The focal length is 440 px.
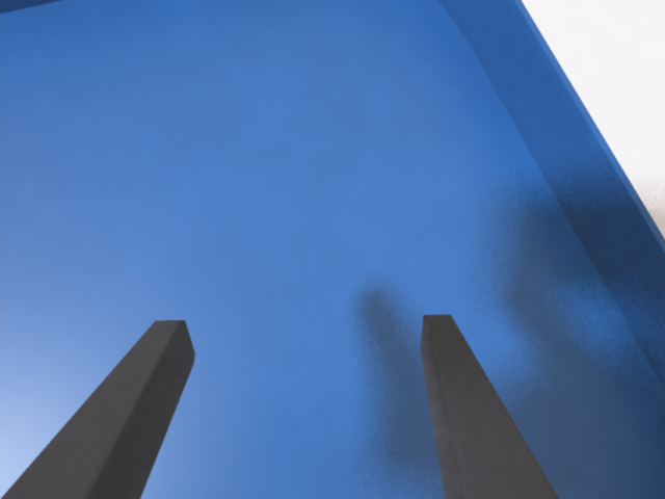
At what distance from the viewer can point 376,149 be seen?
171 mm

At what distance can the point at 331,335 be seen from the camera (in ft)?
0.497

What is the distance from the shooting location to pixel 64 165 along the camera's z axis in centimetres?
15.9

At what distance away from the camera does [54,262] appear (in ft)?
0.493

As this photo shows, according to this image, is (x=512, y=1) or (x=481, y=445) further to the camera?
(x=512, y=1)

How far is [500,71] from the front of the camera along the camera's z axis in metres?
0.176

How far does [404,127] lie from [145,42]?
4.08 inches

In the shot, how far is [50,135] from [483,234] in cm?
15.9

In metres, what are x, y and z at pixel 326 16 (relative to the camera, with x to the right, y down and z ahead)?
(-0.002, -0.097, 0.185)

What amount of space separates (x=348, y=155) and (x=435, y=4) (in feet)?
0.278

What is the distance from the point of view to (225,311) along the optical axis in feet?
0.495

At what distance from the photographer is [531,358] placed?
155mm

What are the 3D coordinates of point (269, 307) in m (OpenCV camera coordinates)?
(-0.021, 0.020, 0.152)

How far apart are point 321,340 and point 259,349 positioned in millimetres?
21

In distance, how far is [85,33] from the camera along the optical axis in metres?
0.173
